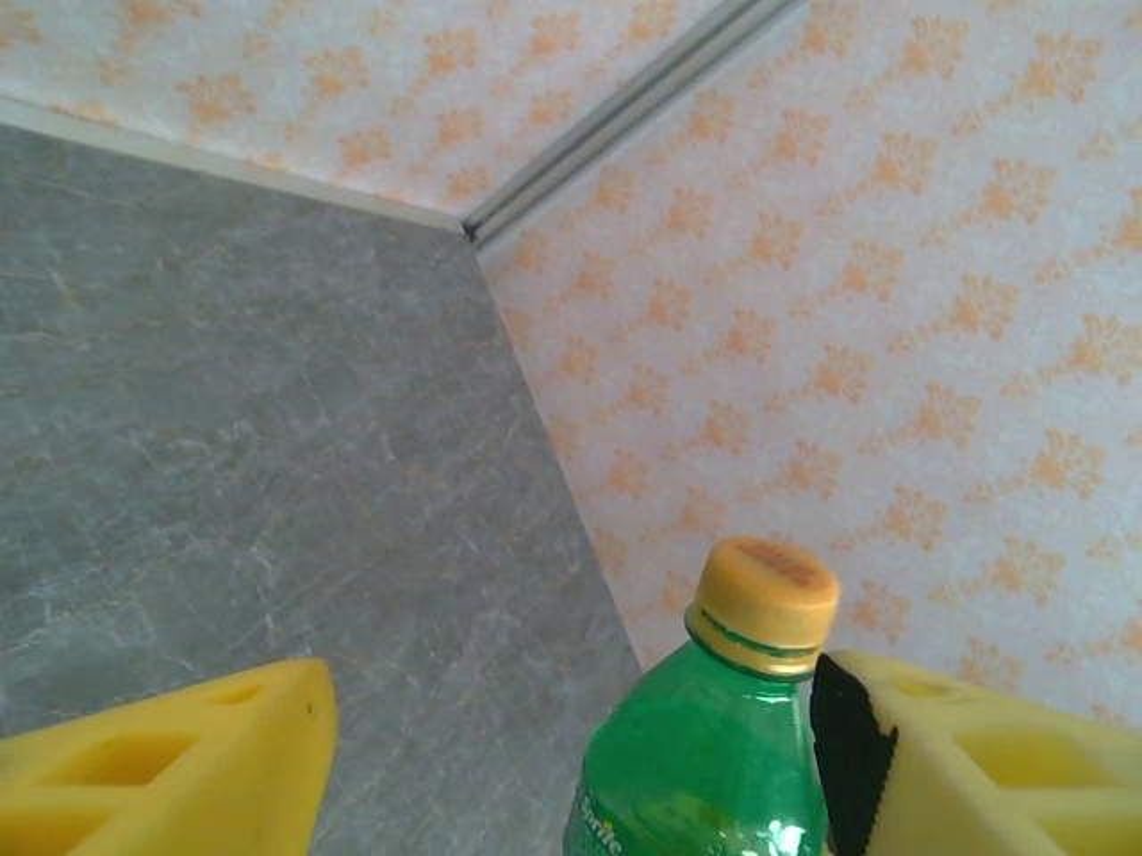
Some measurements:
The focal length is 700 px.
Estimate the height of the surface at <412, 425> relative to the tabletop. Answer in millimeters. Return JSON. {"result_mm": 0}
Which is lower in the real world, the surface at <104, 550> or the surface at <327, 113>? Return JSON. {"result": "surface at <104, 550>"}
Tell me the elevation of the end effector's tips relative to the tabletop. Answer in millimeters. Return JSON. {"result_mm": 346}
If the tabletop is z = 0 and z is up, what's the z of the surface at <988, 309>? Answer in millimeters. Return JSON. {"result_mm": 407}
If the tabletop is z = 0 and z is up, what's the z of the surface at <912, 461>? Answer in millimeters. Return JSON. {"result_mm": 302}
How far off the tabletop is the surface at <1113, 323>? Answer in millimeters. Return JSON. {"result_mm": 475}
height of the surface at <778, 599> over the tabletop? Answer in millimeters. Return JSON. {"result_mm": 350}
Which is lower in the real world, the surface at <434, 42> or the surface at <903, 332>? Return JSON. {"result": "surface at <434, 42>"}
